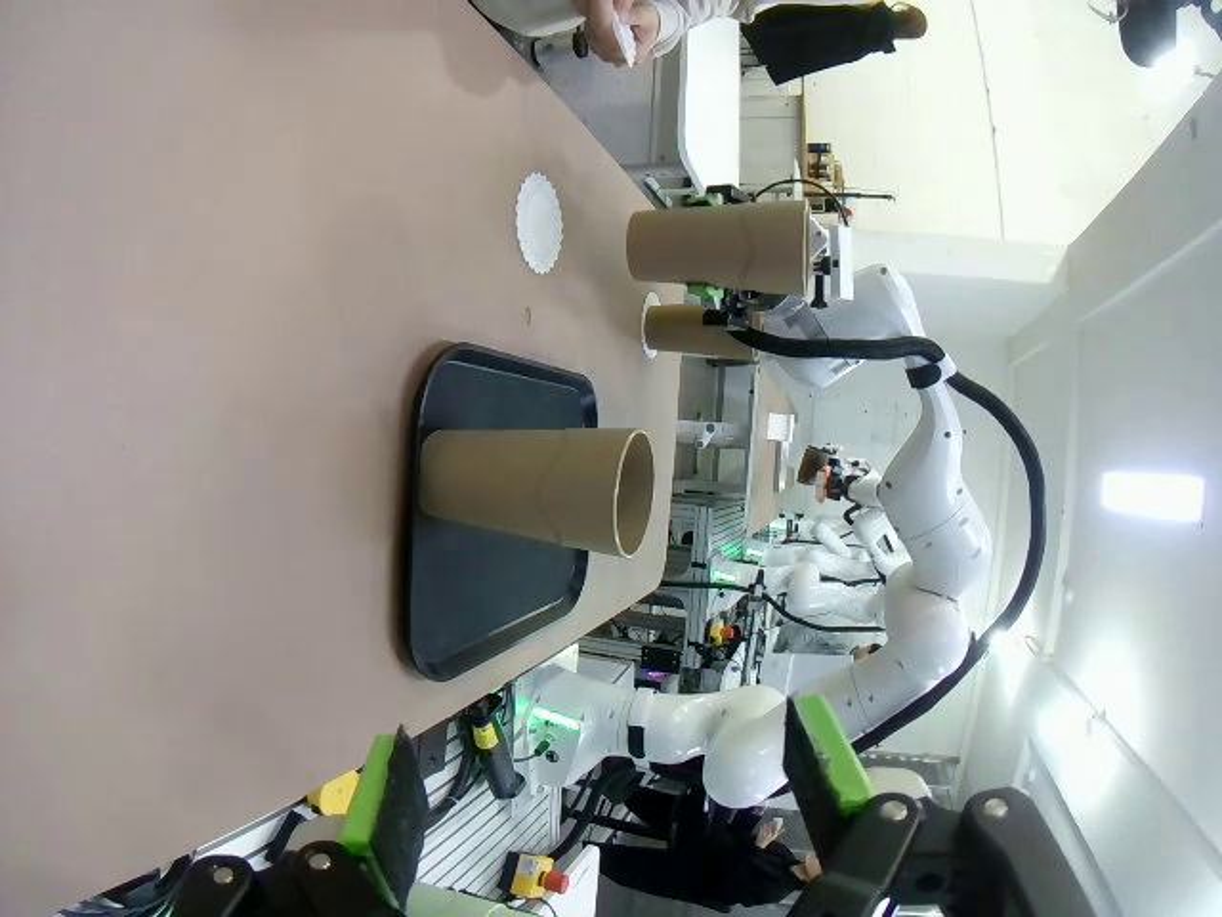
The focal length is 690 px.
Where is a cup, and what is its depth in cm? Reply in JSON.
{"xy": [575, 488], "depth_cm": 42.7}
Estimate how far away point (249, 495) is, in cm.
34.3
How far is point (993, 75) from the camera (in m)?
3.325
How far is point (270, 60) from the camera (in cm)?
30.2
